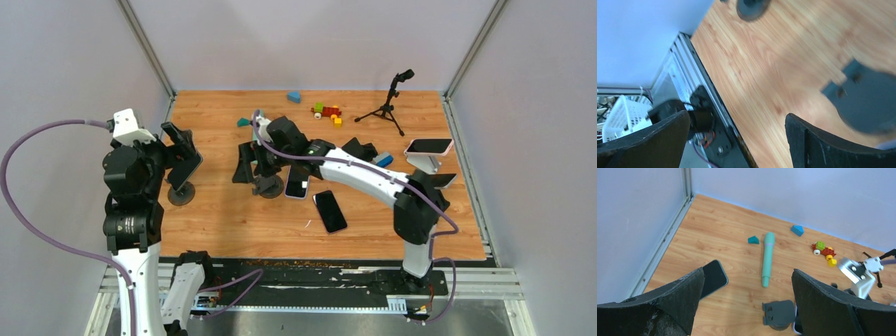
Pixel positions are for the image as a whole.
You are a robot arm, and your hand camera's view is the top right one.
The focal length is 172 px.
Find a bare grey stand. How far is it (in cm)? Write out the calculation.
Pixel: (873, 102)
Edge pixels: (857, 130), (880, 71)
Span in pixels = √((880 − 857)² + (130 − 71)²) = 63 px
Physical span ≈ 8.0 cm
Distance = focal length × physical span / span in pixels = 172 × 8.0 / 63 = 21.8 cm
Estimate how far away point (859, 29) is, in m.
0.257
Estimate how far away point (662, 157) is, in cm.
10.1
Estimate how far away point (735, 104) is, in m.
0.413
